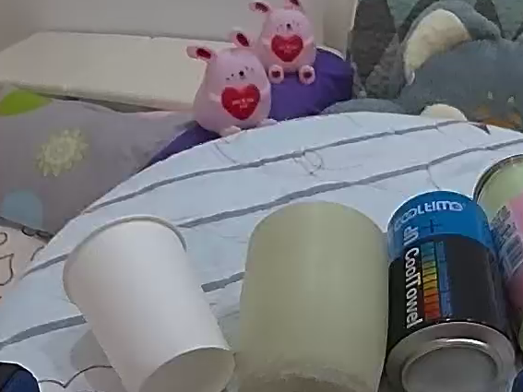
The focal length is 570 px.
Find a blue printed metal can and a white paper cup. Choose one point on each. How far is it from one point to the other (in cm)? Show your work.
Blue printed metal can: at (450, 352), depth ≈ 24.7 cm
White paper cup: at (133, 281), depth ≈ 26.8 cm
Gap in the image plane ≈ 15.2 cm
Depth gap = 26.8 - 24.7 = 2.1 cm
Total distance = √(gap in the image plane² + depth gap²) = √(15.2² + 2.1²) = 15.3 cm
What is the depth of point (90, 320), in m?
0.275
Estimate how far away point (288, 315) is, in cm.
24.5
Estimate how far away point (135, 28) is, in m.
1.598
